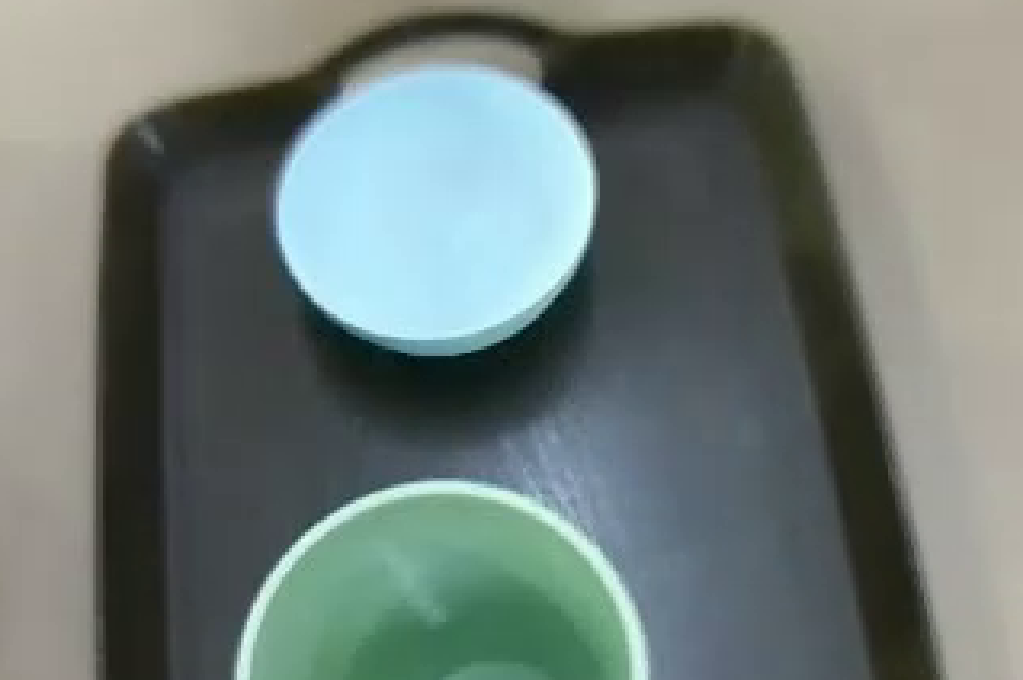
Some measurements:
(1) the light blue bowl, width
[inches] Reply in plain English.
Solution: roughly 4.4 in
